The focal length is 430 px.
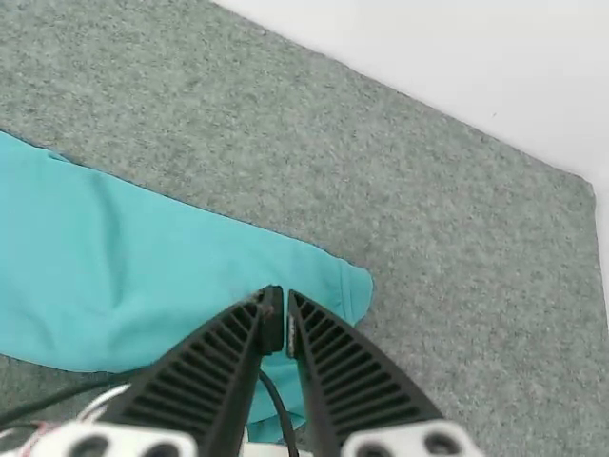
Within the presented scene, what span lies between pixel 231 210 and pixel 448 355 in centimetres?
24.3

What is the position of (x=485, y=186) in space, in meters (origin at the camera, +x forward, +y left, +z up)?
(0.506, -0.203, 0.051)

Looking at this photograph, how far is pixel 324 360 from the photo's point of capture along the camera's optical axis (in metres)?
0.10

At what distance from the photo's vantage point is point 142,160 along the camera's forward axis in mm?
358

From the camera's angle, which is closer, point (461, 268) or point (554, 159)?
point (461, 268)

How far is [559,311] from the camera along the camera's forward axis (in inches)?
18.90

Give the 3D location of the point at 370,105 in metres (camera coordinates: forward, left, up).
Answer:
(0.482, -0.064, 0.139)

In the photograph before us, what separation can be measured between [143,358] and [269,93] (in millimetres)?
273

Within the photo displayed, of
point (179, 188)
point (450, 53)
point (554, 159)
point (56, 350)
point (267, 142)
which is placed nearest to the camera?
point (56, 350)

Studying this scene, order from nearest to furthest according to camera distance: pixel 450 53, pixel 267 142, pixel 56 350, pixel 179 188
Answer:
pixel 56 350
pixel 179 188
pixel 267 142
pixel 450 53

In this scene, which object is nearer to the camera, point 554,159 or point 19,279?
point 19,279

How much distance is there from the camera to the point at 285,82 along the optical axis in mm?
447

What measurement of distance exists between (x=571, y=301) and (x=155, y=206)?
458 millimetres

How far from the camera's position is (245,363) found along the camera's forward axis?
104 mm

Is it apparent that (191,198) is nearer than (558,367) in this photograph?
Yes

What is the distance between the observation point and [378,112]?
48.2 cm

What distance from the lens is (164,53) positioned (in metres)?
0.40

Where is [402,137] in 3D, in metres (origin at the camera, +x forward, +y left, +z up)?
(0.482, -0.100, 0.103)

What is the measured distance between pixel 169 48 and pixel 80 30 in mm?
75

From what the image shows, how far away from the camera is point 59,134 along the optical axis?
0.34 m

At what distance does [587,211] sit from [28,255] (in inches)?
24.24

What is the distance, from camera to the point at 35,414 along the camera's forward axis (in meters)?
0.27

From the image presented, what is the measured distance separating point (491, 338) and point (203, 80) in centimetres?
37.9
